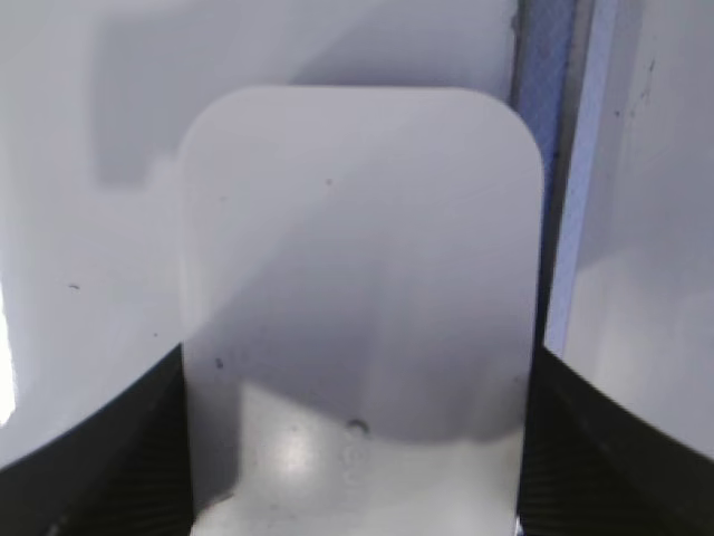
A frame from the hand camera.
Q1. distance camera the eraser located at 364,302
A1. The eraser located at 364,302 sits about 96 mm away.

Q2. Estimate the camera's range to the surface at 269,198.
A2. Estimated at 93 mm.

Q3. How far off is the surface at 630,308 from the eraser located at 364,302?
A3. Straight line: 79 mm.

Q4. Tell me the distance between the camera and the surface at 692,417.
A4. The surface at 692,417 sits about 147 mm away.

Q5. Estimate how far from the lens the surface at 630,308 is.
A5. It's 138 mm away.

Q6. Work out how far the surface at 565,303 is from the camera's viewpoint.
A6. It's 129 mm away.

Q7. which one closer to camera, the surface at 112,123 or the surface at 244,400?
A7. Closer: the surface at 244,400

